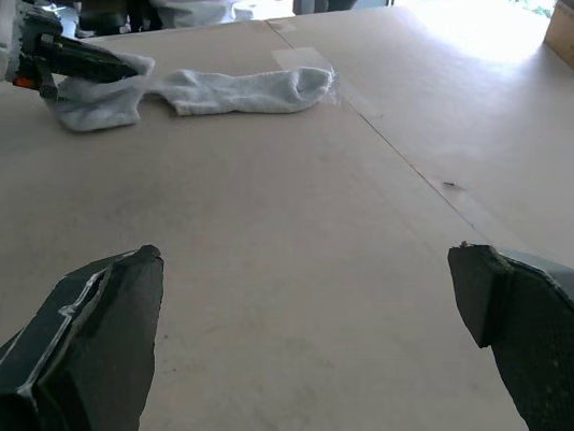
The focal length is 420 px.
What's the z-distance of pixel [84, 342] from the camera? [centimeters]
6.2 cm
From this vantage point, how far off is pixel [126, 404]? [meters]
0.074 m
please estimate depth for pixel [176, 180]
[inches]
12.0 in
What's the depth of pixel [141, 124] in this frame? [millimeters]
374 mm
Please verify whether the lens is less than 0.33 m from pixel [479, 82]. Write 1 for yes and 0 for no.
0
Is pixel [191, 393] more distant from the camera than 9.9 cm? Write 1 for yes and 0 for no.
1
